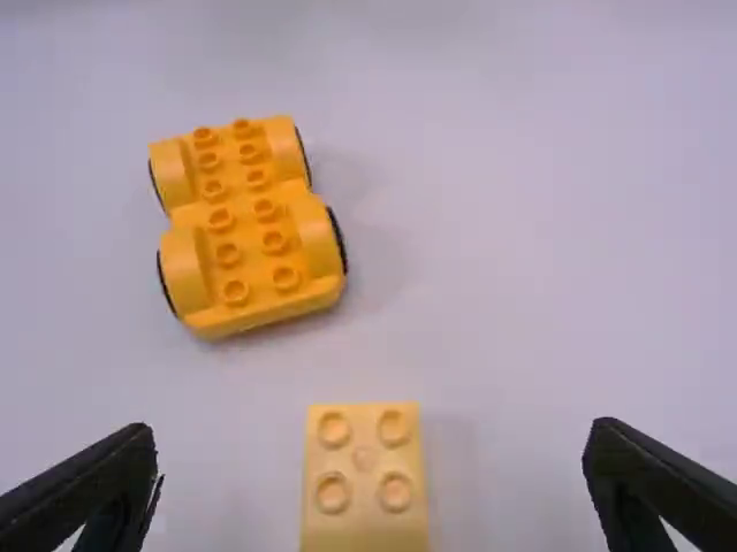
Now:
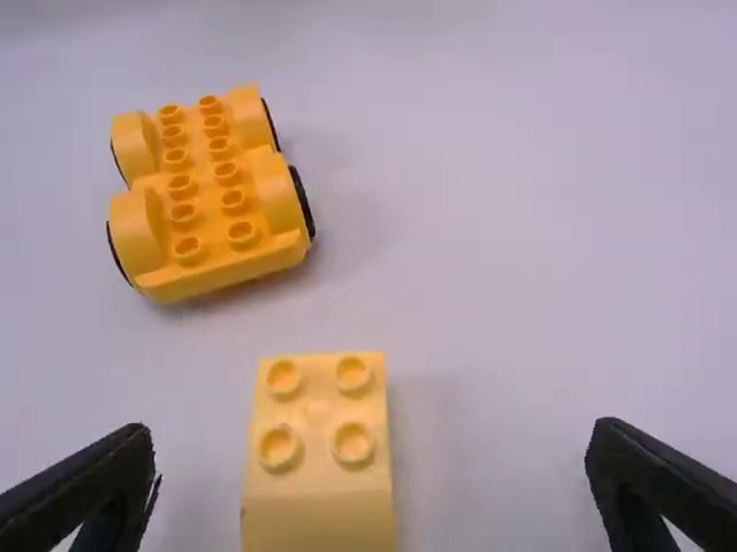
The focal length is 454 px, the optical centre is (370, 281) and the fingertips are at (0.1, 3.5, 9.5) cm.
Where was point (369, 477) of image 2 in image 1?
[409, 519]
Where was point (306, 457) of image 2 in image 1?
[355, 500]
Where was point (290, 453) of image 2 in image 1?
[342, 497]
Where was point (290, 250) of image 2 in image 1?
[328, 293]
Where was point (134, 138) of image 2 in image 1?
[174, 168]
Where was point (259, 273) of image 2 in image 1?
[299, 312]
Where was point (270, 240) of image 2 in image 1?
[309, 285]
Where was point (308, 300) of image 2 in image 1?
[343, 336]
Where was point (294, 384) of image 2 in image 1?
[342, 434]
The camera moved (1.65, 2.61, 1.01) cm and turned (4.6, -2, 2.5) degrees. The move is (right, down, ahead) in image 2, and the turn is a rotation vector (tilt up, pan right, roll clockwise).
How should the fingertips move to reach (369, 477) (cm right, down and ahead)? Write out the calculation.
Same point in image 1: (409, 519)
Lens distortion: small
Without the rotation = (409, 519) rotated by (-4.6, 2, -2.5) degrees = (439, 566)
Shift in y = 566 - 477 = 89 px
Pixels from centre = 566 - 281 = 285 px
Depth = (focal length × move down - pixels from centre × move ahead) / shift = (454 × 2.61 - 285 × 1.01) / 89 = (1184.94 - 287.85) / 89 = 897.09 / 89 = 10.1 cm
Right of the camera = (x - centre x) × depth / focal length = (369 - 370) × 10.1 / 454 = 0.0 cm
Down from the camera = (y - centre y) × depth / focal length = (477 - 281) × 10.1 / 454 = 4.4 cm
From the fingertips = (right, down, depth) - fingertips = (0.0, 4.4, 10.1) - (0.1, 3.5, 9.5) = (-0.1, 0.9, 0.6) cm
Between the fingers? maybe
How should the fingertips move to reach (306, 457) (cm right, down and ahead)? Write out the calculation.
Same point in image 1: (355, 500)
Lens distortion: small
Without the rotation = (355, 500) rotated by (-4.6, 2, -2.5) degrees = (381, 547)
Shift in y = 547 - 457 = 90 px
Pixels from centre = 547 - 281 = 266 px
Depth = (focal length × move down - pixels from centre × move ahead) / shift = (454 × 2.61 - 266 × 1.01) / 90 = (1184.94 - 268.66) / 90 = 916.28 / 90 = 10.2 cm
Right of the camera = (x - centre x) × depth / focal length = (306 - 370) × 10.2 / 454 = -1.4 cm
Down from the camera = (y - centre y) × depth / focal length = (457 - 281) × 10.2 / 454 = 4.0 cm
From the fingertips = (right, down, depth) - fingertips = (-1.4, 4.0, 10.2) - (0.1, 3.5, 9.5) = (-1.5, 0.5, 0.7) cm
Between the fingers? yes
